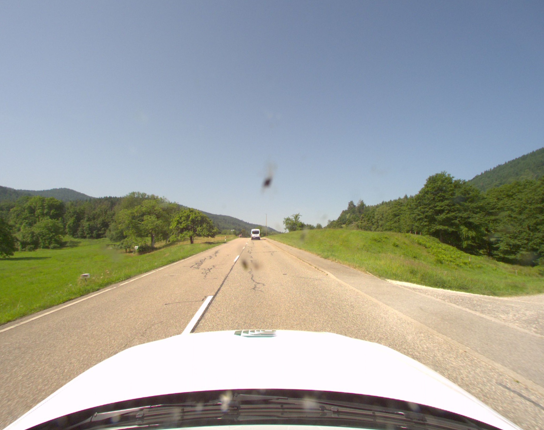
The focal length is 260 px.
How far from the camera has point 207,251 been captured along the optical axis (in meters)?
24.6

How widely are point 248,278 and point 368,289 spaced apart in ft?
12.6

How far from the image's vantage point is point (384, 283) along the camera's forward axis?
8039mm

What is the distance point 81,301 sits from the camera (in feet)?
20.0

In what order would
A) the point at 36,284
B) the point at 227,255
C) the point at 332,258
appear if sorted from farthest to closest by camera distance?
the point at 36,284, the point at 227,255, the point at 332,258

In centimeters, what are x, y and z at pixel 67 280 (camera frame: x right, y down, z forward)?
(-1944, 614, 2244)

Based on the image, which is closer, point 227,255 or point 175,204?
point 227,255

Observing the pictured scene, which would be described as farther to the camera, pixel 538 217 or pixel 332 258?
pixel 538 217

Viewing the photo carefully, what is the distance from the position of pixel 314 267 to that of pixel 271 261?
10.4ft

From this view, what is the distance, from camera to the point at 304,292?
6.75 m

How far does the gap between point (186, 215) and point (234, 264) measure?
30.8 meters

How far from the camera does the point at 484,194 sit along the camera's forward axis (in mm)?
63912

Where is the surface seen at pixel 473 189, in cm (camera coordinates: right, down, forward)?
(4577, -556, 6361)

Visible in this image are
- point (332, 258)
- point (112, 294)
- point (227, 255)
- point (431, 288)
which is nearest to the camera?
point (112, 294)

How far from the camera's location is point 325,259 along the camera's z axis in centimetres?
1454

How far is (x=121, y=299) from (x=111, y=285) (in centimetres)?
271

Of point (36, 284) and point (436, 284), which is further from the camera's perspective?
point (36, 284)

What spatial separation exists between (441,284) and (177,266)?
11.9 meters

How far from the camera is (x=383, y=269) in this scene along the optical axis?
10265 millimetres

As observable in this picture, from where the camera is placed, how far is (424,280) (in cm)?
1005

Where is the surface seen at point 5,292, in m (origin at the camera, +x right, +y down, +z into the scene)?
(-21.89, 6.21, 18.92)

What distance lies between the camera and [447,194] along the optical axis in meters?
60.6

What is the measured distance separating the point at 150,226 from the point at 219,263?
42.5 metres
